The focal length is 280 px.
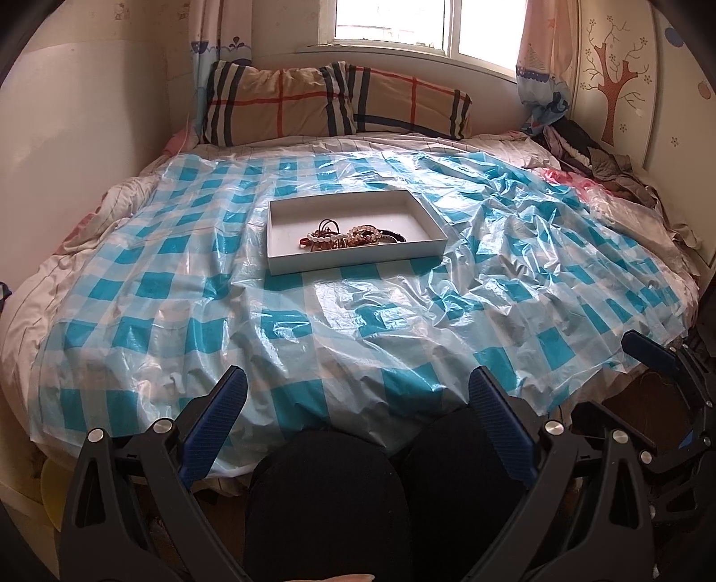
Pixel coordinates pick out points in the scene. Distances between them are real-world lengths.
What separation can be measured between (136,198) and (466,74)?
1.496 m

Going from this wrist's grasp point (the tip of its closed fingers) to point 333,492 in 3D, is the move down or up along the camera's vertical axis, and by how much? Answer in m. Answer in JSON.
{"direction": "down", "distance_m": 0.110}

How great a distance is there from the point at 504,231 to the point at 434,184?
0.897ft

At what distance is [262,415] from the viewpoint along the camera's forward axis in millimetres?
232

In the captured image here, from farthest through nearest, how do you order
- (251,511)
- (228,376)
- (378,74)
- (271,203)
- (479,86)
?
(479,86)
(378,74)
(271,203)
(251,511)
(228,376)

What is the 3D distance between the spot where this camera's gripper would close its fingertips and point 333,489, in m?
0.115

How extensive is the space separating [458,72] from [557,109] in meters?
0.604

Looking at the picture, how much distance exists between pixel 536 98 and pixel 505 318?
4.737ft

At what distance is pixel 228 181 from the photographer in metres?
0.686

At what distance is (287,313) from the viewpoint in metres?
0.323

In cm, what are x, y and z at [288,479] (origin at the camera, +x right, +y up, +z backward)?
(-5.0, -13.9, -16.6)

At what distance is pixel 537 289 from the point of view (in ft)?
1.225

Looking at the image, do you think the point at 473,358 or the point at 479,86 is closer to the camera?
the point at 473,358

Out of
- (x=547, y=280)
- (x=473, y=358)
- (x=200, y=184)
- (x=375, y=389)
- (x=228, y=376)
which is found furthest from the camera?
(x=200, y=184)

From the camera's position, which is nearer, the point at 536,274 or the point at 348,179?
the point at 536,274

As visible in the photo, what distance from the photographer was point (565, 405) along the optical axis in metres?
0.241

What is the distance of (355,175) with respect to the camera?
72.4 centimetres

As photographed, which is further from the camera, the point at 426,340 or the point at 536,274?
the point at 536,274

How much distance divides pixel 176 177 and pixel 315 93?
62.1 cm

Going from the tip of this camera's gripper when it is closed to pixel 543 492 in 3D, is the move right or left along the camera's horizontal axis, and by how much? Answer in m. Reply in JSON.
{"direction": "right", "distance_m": 0.045}

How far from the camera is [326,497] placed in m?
0.157

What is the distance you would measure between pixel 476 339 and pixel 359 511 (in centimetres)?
22.5

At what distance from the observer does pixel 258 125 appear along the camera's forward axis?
0.899 metres

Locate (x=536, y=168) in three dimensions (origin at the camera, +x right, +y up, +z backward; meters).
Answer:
(0.769, 0.526, -0.908)

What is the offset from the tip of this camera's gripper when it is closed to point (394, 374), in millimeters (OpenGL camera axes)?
(37, -44, -122)

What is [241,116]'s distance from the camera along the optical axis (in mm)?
861

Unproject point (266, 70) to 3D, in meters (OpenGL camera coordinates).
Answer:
(-0.403, 0.991, -0.889)
